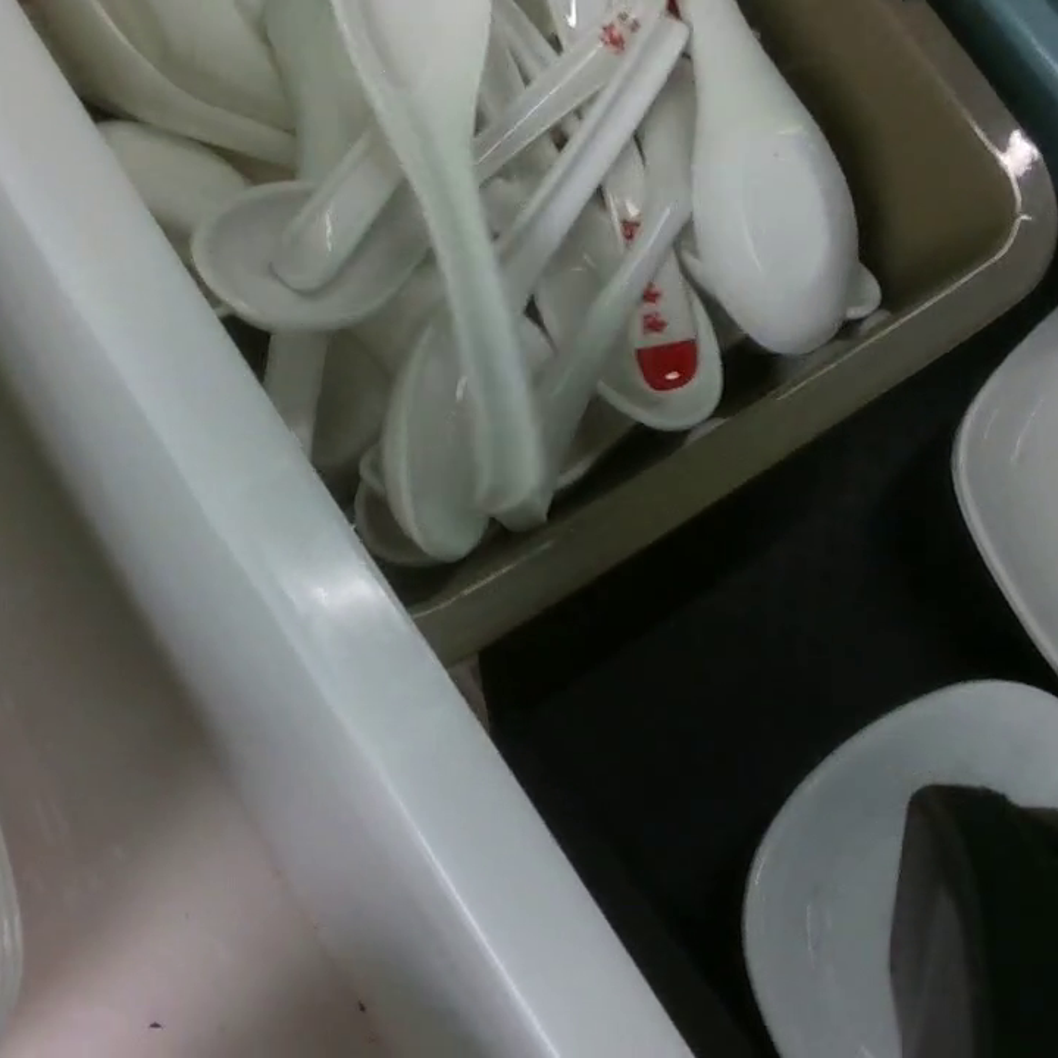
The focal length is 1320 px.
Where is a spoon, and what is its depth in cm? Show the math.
Location: (773, 207)
Opposite edges: (693, 180), (840, 170)
Size in the image = sqrt((840 - 693)^2 + (180 - 170)^2) = 147 px
True size ≈ 3.6 cm
Depth = focal length * true size / size in the image = 1320 * 3.6 / 147 = 32.3 cm
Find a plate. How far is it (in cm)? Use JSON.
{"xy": [989, 736], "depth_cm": 36.1}
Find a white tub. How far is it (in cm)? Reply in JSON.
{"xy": [440, 894], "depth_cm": 20.9}
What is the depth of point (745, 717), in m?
0.371
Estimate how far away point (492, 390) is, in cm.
28.9
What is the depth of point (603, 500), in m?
0.284
